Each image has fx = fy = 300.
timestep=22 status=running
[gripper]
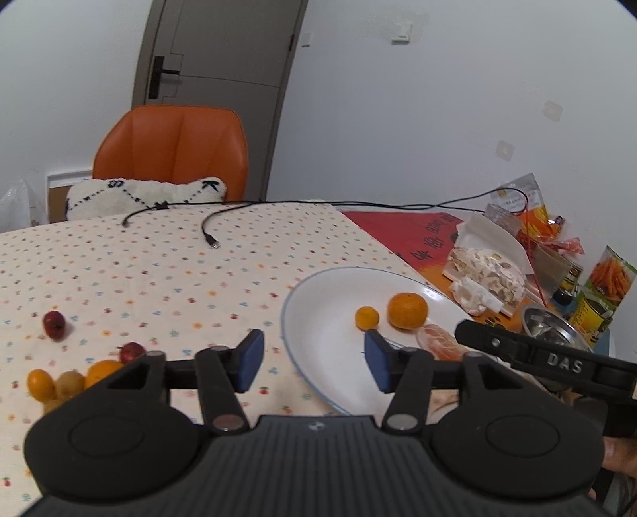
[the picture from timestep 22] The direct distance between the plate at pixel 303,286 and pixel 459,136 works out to 32.6 in.
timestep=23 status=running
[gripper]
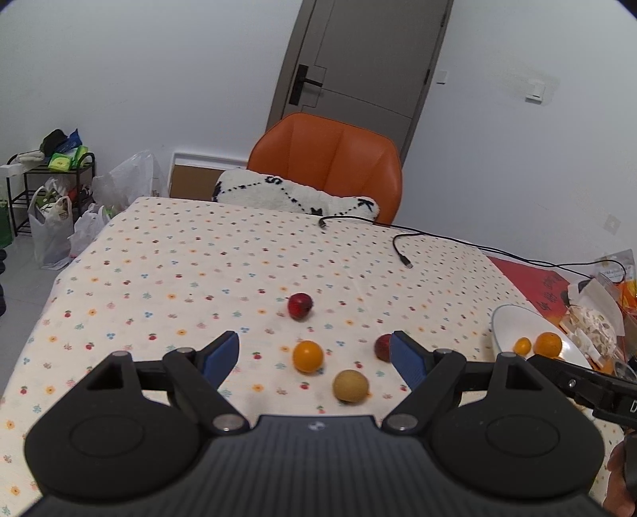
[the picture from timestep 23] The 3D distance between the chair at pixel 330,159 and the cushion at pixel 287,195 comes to 8.4 in.
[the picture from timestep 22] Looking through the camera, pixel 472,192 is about 31.7 in away.
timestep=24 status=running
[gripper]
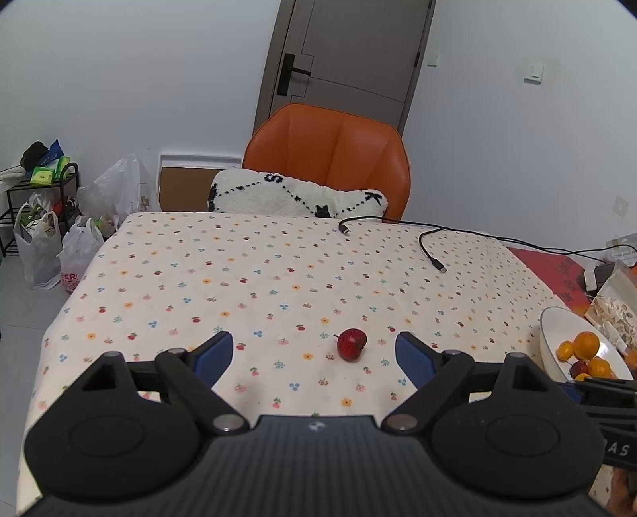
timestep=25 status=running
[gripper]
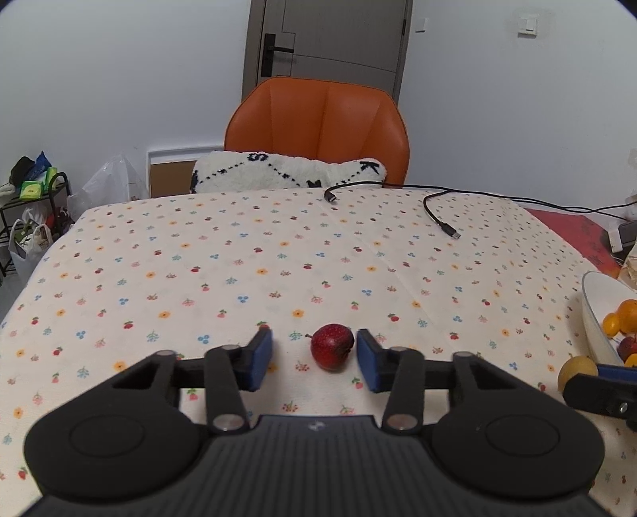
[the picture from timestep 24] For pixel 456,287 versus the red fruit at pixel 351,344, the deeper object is pixel 456,287.
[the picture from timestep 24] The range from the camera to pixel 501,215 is 40.9 in.
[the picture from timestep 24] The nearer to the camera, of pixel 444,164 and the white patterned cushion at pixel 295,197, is the white patterned cushion at pixel 295,197.
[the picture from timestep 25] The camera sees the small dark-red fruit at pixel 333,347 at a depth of 5.9 in.
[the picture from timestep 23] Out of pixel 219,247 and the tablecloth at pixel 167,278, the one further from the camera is pixel 219,247.
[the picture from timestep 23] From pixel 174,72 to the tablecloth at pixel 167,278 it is 59.3 in.
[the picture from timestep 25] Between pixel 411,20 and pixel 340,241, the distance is 68.2 in.
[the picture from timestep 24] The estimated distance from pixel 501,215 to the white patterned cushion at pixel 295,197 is 34.2 in.
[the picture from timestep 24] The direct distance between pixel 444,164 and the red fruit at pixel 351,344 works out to 55.4 in.
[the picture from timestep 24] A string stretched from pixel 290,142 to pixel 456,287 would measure 25.2 in.
